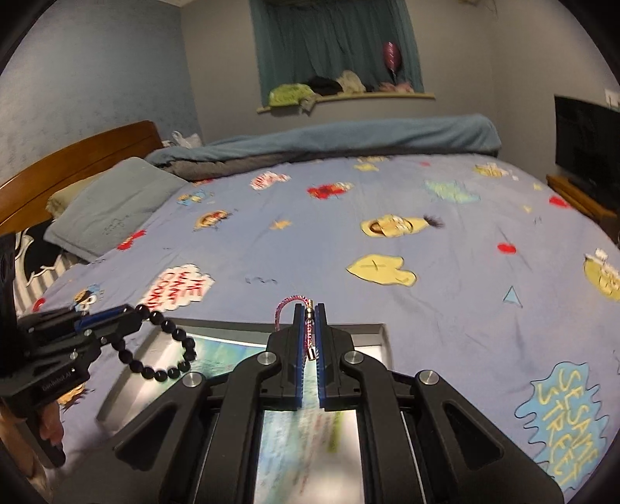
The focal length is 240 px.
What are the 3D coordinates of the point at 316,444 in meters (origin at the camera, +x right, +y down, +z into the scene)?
(0.008, 0.160, 0.153)

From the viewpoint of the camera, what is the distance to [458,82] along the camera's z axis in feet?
4.554

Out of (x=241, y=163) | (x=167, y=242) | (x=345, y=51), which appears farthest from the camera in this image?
(x=345, y=51)

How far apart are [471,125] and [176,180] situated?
1.445 meters

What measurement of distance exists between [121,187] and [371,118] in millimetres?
1962

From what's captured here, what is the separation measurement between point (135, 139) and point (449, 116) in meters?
2.567

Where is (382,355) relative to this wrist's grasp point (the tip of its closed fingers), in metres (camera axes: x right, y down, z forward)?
(0.072, 0.062, 0.080)

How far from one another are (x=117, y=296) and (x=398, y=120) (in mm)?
1210

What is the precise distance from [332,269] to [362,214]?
19.5cm

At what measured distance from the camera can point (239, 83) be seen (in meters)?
1.769

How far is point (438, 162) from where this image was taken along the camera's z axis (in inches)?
29.45

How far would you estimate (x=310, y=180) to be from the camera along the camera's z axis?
77.1cm

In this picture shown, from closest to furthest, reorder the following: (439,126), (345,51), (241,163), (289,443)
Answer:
(289,443) → (439,126) → (241,163) → (345,51)

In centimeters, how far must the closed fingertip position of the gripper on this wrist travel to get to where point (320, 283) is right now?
20.7

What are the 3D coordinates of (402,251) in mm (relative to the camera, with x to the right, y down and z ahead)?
(153, -5, 362)

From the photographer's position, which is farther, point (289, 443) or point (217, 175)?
point (217, 175)

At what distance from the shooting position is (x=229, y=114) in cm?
196.4

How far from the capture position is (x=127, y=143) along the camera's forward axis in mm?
1127

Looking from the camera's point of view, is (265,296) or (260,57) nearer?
(265,296)

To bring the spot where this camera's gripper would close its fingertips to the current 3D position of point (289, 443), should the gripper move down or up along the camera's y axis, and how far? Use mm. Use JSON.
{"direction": "down", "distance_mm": 128}

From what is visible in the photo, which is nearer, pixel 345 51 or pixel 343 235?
pixel 343 235

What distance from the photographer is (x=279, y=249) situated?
0.441 meters

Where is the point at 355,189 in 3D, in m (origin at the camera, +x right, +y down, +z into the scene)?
(0.133, -0.176, 0.629)

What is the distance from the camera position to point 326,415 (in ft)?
0.577

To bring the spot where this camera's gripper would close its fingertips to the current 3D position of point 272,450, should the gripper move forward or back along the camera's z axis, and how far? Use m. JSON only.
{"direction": "forward", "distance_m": 0.024}

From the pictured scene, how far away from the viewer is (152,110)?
4.441 ft

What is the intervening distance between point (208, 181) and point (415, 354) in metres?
1.121
